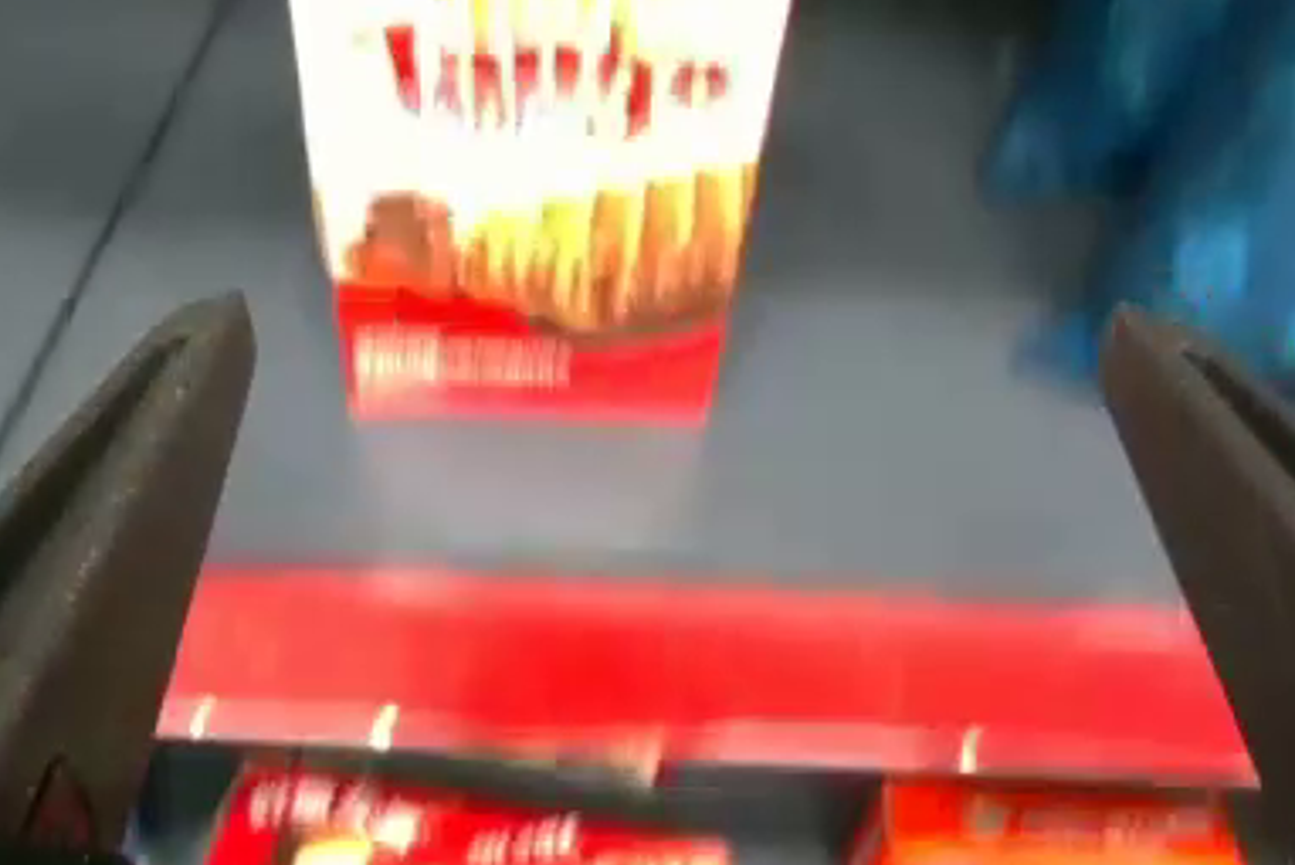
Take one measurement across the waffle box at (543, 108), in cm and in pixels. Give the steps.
Physical size ≈ 9.3 cm
Opposite edges: (302, 103), (766, 114)
Size in pixels = √((766 − 302)² + (114 − 103)²) = 464 px
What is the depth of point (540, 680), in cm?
26.1
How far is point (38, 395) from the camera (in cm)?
28.5
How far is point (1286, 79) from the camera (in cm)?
26.0
